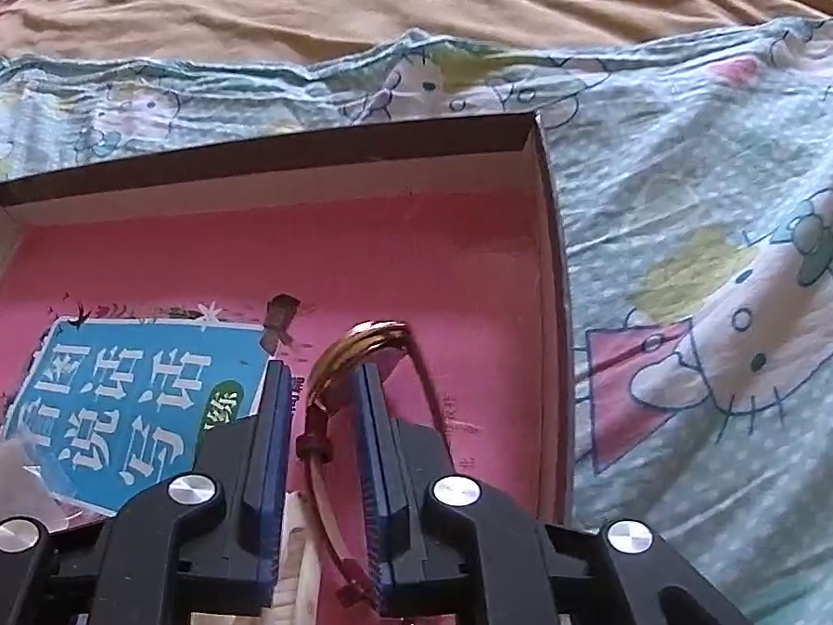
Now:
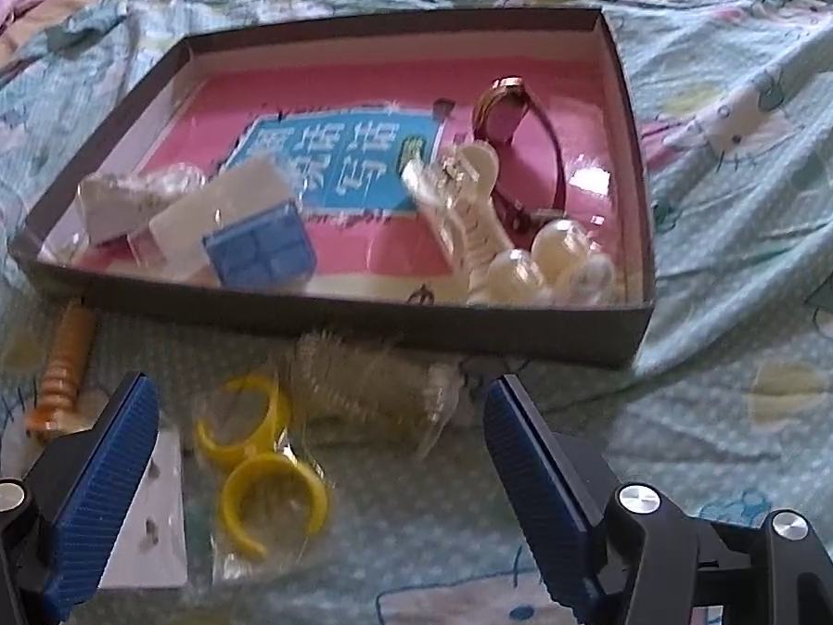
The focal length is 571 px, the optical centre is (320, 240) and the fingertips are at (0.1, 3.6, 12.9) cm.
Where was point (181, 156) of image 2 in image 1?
out of view
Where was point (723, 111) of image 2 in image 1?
[739, 319]
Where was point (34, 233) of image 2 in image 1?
out of view
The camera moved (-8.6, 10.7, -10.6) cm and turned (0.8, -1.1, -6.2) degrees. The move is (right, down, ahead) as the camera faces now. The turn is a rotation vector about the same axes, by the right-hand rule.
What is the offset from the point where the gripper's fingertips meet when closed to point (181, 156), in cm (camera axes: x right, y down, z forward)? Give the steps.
In image 1: out of view, so can't triangulate
Estimated depth: about 35.5 cm
Right of the camera: about -8.9 cm
Down from the camera: about -5.4 cm
Offset = (right, down, depth) - fingertips = (-8.9, -5.4, 35.5) - (0.1, 3.6, 12.9) = (-9.0, -9.0, 22.6) cm
Would closing now pinch that exact spot? no
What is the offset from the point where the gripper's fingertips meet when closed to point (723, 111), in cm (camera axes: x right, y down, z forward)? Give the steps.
In image 1: (739, 319)
Lens distortion: too large to triangulate
Estimated depth: about 24.0 cm
Right of the camera: about 21.2 cm
Down from the camera: about -6.8 cm
Offset = (right, down, depth) - fingertips = (21.2, -6.8, 24.0) - (0.1, 3.6, 12.9) = (21.1, -10.4, 11.1) cm
Would closing now pinch that exact spot? no
